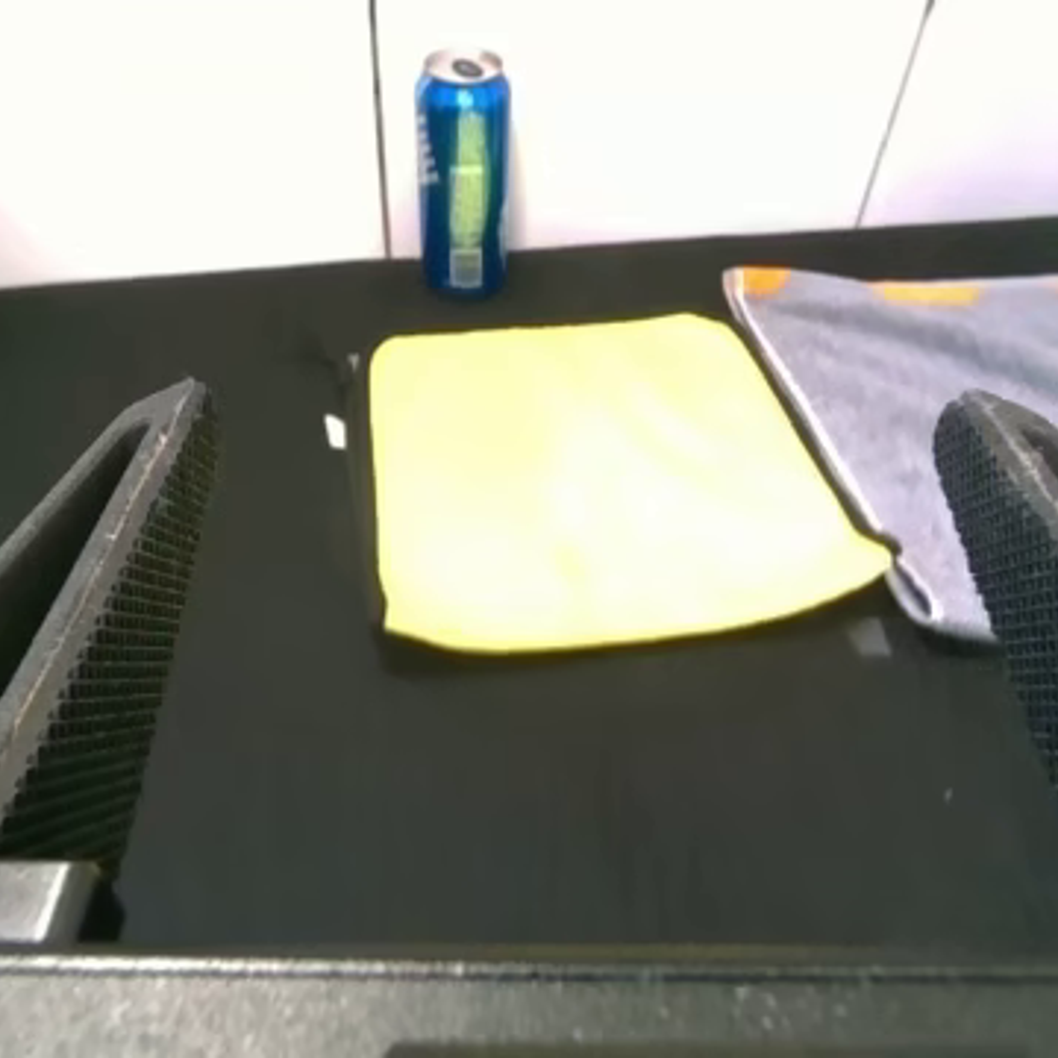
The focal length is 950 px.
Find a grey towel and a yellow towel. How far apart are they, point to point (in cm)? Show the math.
Grey towel: pixel (877, 351), depth ≈ 71.6 cm
Yellow towel: pixel (609, 512), depth ≈ 59.1 cm
Offset in the image plane ≈ 25.1 cm
Depth offset = 71.6 − 59.1 = 12.5 cm
Distance = √(offset in the image plane² + depth offset²) = √(25.1² + 12.5²) = 28.0 cm
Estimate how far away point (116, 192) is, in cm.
68.6
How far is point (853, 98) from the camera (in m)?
0.72
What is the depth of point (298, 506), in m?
0.60
